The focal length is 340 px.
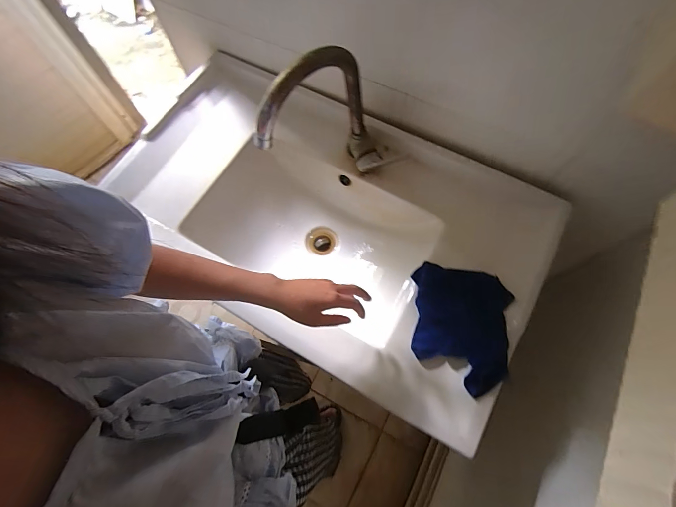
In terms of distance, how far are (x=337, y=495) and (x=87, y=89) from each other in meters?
1.790

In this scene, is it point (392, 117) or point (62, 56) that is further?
point (62, 56)

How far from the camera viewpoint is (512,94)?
510 millimetres

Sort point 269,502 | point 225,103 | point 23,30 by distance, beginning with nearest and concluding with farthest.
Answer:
point 269,502 → point 225,103 → point 23,30

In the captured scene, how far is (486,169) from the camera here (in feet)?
2.080

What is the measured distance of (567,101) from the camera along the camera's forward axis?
1.563 feet

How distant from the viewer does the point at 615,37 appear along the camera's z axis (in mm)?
385

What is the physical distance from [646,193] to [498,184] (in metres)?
0.207

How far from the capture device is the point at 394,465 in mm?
1157

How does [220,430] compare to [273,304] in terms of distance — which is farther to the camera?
[273,304]

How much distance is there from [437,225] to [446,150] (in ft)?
0.476

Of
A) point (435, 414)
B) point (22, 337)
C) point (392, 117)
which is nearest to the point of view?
point (22, 337)

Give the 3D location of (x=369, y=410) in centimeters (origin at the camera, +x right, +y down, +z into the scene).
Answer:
(11.7, 58.4, 126.1)

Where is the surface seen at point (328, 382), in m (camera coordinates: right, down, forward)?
(-0.035, 0.498, 1.310)

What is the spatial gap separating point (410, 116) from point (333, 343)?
0.444 meters

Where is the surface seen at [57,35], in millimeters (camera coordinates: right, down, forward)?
(-981, -764, 1190)

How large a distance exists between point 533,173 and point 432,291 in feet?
0.904

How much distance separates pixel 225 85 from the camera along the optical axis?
741 mm

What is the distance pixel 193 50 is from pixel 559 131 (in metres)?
0.761

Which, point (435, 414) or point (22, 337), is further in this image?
point (435, 414)

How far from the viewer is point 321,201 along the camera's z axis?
0.790m

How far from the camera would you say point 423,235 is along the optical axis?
689 millimetres

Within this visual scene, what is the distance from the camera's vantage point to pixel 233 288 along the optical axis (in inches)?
16.57
